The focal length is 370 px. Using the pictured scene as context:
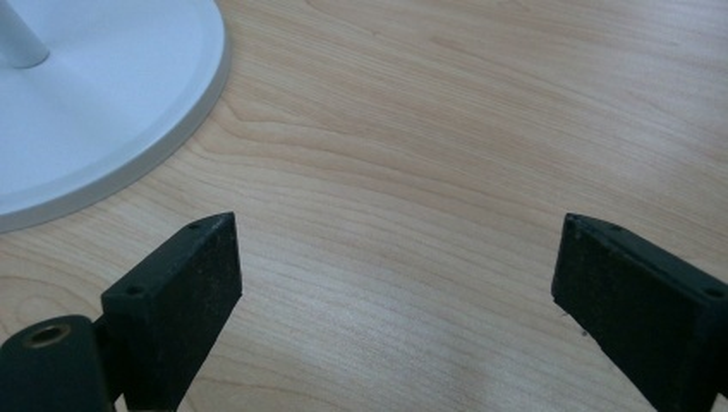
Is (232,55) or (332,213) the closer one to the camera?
(332,213)

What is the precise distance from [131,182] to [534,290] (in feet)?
0.621

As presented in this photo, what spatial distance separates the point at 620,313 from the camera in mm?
75

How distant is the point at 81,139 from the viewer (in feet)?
0.589

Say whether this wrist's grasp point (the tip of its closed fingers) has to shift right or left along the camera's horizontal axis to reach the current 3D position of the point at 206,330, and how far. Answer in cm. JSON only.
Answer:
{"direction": "left", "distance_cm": 4.2}

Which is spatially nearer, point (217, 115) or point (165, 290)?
point (165, 290)

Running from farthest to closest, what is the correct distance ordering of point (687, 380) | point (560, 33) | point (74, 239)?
point (560, 33)
point (74, 239)
point (687, 380)

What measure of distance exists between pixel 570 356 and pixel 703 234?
90 mm

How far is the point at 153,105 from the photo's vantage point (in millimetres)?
191

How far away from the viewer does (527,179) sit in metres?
0.180

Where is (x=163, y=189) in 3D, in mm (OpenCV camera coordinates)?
(-95, -8, 177)

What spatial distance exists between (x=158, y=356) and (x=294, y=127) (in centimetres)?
15.0

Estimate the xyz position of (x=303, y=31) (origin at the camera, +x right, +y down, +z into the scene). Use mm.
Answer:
(-38, -111, 237)

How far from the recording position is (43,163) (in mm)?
173

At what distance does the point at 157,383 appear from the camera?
0.205 feet

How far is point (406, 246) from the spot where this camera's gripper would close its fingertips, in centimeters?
5.2

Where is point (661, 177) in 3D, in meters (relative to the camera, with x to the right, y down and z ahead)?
(0.146, -0.014, 0.181)

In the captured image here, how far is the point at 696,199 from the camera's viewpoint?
0.573ft

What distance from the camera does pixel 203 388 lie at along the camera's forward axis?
0.133 meters

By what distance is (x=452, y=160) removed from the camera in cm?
18.6

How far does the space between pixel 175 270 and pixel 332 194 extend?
112 mm

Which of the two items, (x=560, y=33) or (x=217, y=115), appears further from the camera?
(x=560, y=33)

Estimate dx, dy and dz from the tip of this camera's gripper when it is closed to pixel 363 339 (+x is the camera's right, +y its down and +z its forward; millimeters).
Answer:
(-9, 44, 30)

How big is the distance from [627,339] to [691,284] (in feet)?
0.057

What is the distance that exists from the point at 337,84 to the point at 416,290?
0.412 feet

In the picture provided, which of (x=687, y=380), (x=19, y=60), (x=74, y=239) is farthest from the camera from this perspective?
(x=19, y=60)

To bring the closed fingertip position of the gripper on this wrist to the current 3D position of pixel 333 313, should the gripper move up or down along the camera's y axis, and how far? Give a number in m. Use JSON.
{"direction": "down", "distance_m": 0.036}
